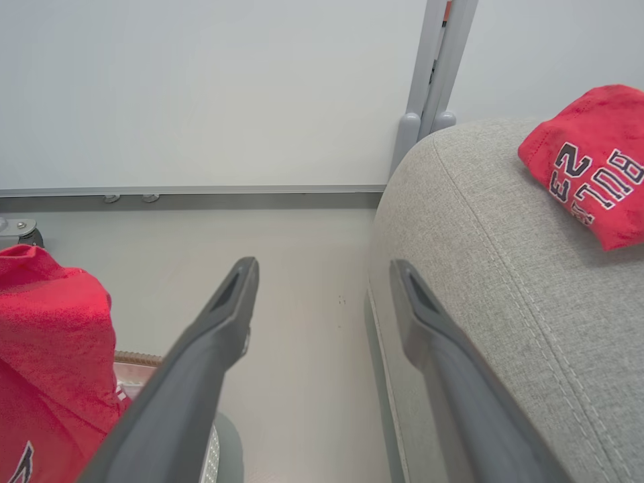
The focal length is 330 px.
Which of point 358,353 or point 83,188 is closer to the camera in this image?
point 358,353

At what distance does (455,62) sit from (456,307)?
498 mm

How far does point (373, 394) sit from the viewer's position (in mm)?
479

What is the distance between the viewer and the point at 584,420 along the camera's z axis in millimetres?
163

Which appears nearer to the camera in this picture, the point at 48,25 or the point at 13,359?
the point at 13,359

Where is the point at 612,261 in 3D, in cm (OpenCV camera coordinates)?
(17.7, 1.3, 20.1)

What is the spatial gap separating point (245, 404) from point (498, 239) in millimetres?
399

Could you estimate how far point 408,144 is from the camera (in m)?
0.65

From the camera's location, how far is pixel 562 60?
22.36 inches

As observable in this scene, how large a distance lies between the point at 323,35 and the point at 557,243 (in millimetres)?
472

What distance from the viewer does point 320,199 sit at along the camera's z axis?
79.3 cm

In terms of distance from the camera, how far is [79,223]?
28.38 inches

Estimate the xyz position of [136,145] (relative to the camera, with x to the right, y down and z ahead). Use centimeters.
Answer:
(-36.3, -18.8, 62.7)

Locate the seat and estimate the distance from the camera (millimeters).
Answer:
[553,349], 187 millimeters

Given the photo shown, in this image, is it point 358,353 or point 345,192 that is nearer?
point 358,353

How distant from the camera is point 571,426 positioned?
165 mm

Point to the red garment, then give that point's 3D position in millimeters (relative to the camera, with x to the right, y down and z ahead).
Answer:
(640, 167), at (187, -43, 192)

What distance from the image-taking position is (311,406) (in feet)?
1.53

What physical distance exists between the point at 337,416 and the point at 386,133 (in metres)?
0.50
